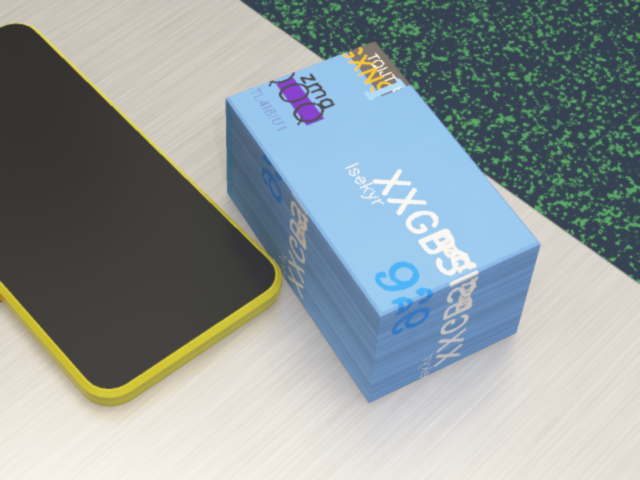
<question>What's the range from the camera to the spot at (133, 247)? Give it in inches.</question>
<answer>17.3 inches</answer>
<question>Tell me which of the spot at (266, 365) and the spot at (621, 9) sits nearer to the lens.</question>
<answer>the spot at (266, 365)</answer>
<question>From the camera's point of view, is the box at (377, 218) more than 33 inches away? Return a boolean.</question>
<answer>false</answer>
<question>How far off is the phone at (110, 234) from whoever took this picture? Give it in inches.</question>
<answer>17.4 inches</answer>
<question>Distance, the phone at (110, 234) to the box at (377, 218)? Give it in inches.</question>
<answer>3.6 inches</answer>
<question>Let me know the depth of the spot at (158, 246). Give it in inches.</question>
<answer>17.3 inches</answer>
